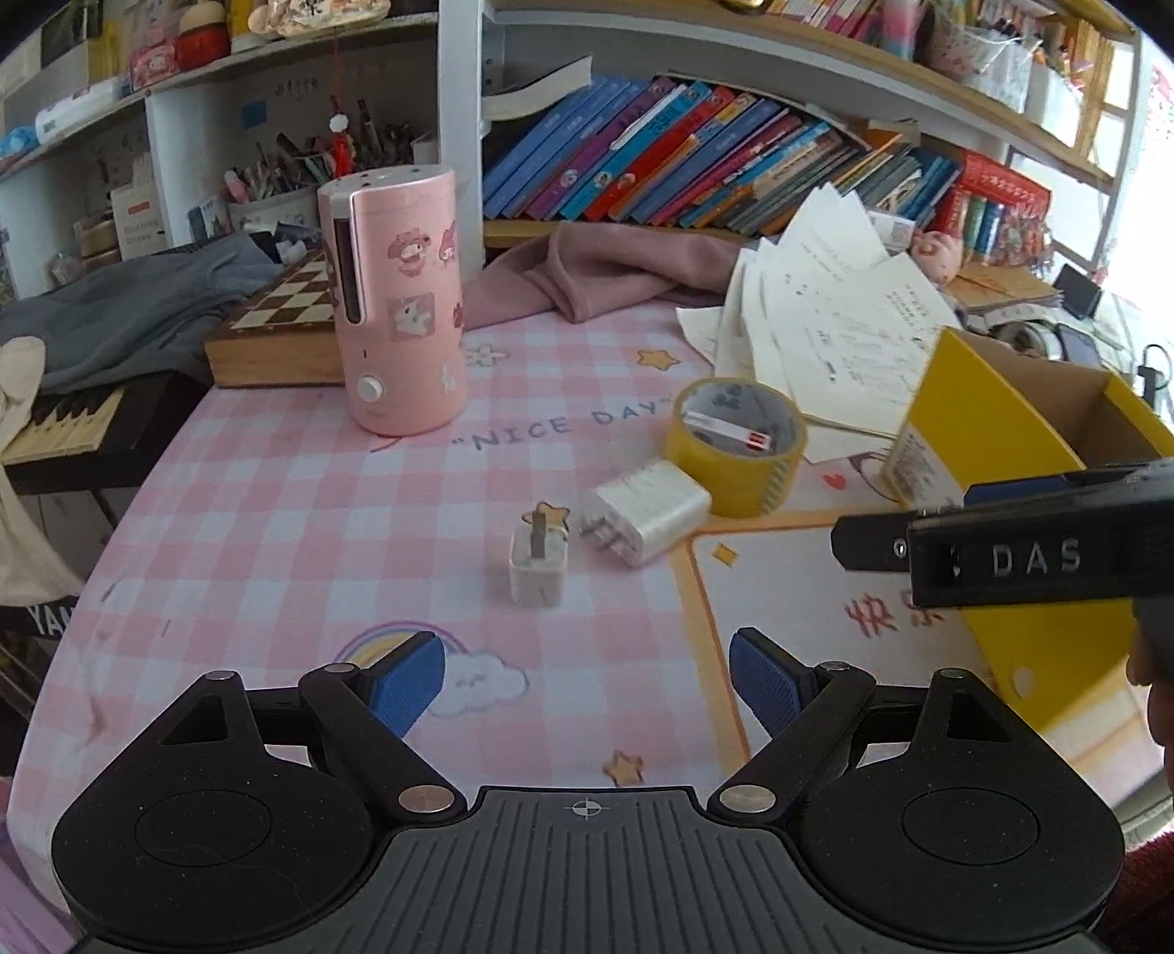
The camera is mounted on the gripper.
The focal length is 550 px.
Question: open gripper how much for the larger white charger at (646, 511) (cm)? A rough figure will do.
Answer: 6

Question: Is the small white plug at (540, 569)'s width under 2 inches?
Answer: Yes.

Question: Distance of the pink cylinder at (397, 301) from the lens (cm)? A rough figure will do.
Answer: 28

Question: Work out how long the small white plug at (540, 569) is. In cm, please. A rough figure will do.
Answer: 5

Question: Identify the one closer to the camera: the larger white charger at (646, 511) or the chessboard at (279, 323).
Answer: larger white charger

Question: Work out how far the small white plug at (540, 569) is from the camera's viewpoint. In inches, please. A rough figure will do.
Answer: 10

